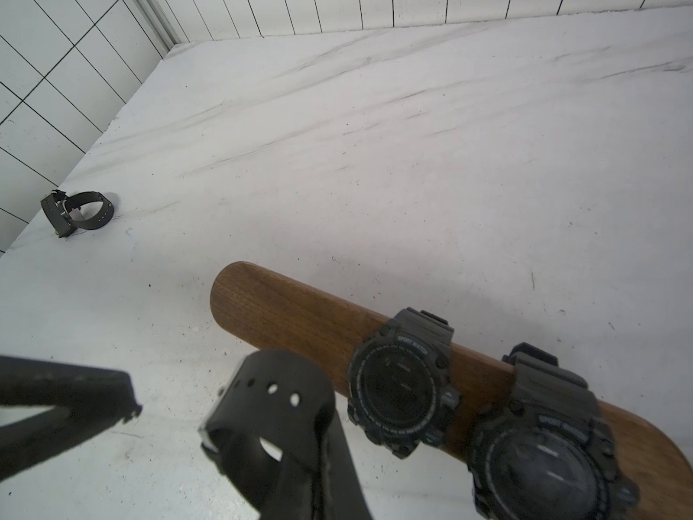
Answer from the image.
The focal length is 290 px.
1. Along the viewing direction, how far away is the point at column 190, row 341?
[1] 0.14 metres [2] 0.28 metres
2
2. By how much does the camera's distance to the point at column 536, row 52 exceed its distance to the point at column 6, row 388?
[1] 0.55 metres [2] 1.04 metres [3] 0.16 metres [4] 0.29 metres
4
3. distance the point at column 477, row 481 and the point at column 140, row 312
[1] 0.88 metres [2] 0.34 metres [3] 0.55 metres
2
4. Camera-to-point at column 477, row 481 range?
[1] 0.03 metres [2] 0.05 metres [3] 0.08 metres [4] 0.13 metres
4
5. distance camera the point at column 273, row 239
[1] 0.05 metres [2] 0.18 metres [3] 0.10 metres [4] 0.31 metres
4
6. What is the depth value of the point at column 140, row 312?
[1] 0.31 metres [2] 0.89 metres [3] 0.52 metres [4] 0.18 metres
1
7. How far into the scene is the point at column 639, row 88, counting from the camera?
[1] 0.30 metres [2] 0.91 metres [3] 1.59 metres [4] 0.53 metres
1
